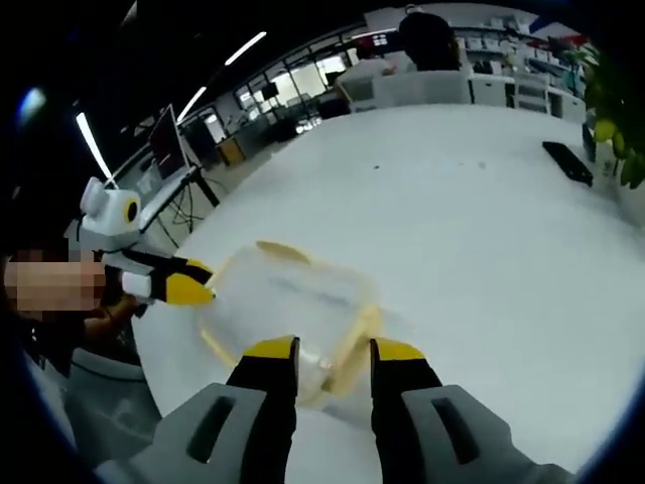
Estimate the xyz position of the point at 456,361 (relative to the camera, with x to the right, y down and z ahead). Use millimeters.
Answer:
(104, 97, 137)

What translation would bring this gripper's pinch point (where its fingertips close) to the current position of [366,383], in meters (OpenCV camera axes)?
(0.018, 0.063, 0.026)

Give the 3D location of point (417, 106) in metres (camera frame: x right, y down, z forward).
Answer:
(0.362, -0.584, 0.707)

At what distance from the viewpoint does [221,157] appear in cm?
443.8

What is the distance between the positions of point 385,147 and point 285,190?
0.260 meters

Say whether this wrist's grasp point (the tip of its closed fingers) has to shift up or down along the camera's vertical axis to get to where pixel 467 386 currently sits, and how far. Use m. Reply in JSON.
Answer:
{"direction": "down", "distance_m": 0.058}

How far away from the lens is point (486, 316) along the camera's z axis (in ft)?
0.493

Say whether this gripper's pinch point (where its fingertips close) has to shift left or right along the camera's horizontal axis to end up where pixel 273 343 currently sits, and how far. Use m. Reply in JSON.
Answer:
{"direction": "left", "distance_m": 0.039}

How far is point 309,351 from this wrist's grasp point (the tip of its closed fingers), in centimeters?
8.5

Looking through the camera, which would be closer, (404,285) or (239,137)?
(404,285)

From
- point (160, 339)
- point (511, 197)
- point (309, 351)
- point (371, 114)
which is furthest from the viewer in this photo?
point (371, 114)

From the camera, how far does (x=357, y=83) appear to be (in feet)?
5.539

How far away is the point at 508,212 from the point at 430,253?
0.450ft

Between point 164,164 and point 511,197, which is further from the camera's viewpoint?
point 164,164

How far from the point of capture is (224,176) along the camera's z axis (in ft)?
12.868

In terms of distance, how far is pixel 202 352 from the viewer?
9.14 inches

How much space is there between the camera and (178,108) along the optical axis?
378.1 cm

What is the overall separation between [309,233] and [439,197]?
205 millimetres

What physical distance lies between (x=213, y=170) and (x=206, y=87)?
2.544 metres

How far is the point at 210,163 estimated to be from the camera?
14.691 feet

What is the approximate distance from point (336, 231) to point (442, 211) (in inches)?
6.07

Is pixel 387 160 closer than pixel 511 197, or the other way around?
pixel 511 197

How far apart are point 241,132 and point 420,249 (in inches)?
200.67

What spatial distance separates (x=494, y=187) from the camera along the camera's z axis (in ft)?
0.825

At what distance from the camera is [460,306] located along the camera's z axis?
169 millimetres

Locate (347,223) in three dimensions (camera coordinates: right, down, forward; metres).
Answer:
(0.023, -0.032, 0.312)

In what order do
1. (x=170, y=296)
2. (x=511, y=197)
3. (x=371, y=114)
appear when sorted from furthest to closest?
(x=371, y=114) → (x=511, y=197) → (x=170, y=296)
